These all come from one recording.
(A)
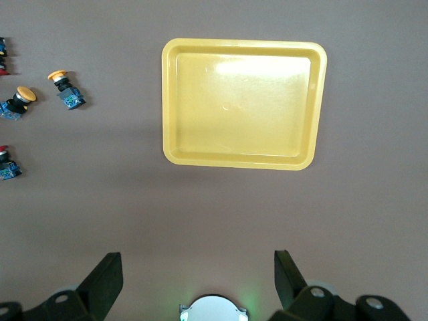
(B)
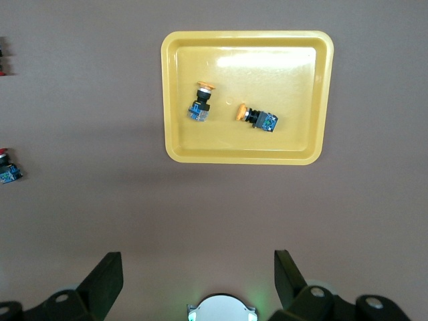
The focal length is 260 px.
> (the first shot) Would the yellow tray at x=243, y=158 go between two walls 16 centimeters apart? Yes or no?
No.
